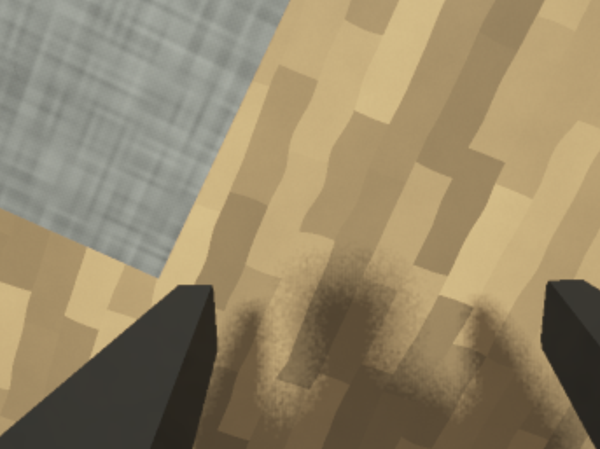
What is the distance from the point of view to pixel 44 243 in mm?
233

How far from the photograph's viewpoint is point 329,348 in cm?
24.4

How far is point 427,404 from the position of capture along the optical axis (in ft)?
0.825

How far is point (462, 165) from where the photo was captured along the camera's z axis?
8.55 inches

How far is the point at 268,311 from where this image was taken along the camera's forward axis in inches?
9.43

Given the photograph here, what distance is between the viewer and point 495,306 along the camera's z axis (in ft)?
0.773

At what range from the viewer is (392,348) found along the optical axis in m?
0.243

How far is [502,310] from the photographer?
0.236m

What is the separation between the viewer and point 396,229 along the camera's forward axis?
0.742 ft
